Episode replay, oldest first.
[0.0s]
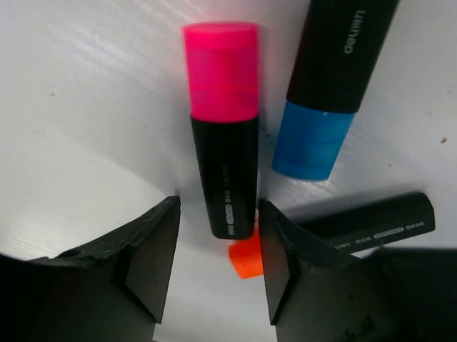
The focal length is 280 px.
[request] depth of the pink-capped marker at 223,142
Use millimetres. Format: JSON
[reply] {"value_mm": 110}
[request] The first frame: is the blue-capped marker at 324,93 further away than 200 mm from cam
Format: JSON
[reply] {"value": false}
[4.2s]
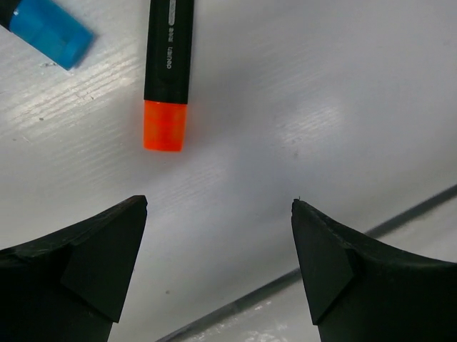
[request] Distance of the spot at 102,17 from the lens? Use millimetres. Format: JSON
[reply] {"value_mm": 163}
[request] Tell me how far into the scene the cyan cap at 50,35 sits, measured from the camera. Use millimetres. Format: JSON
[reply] {"value_mm": 149}
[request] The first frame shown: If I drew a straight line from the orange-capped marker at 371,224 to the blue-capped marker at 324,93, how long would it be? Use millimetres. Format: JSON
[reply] {"value_mm": 76}
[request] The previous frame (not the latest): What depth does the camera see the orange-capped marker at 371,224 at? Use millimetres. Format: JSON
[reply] {"value_mm": 136}
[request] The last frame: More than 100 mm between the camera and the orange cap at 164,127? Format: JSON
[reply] {"value": true}
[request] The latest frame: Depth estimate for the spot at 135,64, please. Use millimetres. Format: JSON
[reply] {"value_mm": 175}
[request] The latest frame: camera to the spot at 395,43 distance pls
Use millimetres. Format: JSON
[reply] {"value_mm": 206}
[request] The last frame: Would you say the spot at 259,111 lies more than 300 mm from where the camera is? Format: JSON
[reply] {"value": false}
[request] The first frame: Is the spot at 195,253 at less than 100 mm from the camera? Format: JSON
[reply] {"value": false}
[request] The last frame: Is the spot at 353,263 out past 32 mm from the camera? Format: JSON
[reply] {"value": true}
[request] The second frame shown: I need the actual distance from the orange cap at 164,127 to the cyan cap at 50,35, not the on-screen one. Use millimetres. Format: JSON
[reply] {"value_mm": 77}
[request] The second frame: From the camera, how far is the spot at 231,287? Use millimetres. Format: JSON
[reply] {"value_mm": 257}
